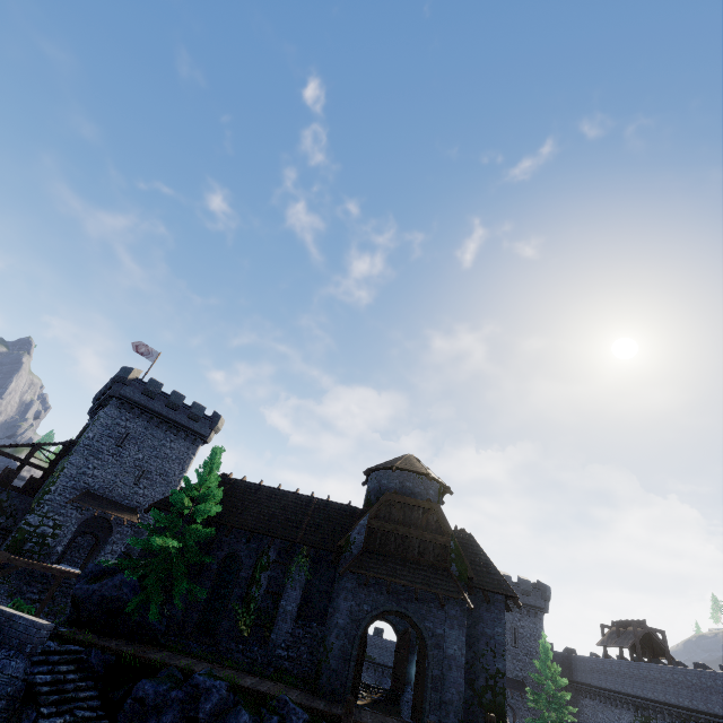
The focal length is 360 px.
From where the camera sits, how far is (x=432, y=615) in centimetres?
1711

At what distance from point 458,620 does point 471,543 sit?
6.24m

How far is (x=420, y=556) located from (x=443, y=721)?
20.0 ft

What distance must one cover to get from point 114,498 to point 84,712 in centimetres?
2594

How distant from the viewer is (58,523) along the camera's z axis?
1181 inches

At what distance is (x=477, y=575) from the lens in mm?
20625

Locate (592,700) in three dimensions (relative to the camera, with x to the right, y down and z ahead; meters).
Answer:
(25.94, 38.12, 40.59)

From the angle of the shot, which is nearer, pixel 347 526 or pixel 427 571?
pixel 427 571

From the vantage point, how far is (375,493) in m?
24.5

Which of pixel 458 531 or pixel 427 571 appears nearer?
pixel 427 571

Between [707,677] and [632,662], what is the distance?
9244 millimetres

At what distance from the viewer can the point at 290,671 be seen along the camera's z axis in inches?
704

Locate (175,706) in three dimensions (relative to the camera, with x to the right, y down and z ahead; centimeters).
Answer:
(-624, 1159, 1214)

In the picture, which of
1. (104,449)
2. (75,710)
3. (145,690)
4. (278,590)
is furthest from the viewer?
(104,449)

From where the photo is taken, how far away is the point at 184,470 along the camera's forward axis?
38000 mm

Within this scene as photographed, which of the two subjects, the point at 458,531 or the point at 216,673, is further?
the point at 458,531

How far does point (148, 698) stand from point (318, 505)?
41.8ft

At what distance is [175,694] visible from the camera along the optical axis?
40.4ft

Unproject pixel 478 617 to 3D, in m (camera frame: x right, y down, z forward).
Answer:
(6.32, 13.84, 19.55)

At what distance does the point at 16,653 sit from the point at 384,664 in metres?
46.9

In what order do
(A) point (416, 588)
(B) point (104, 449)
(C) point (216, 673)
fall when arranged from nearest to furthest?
(C) point (216, 673) < (A) point (416, 588) < (B) point (104, 449)

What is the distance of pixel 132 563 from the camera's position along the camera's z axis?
58.2ft

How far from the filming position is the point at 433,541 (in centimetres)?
1895
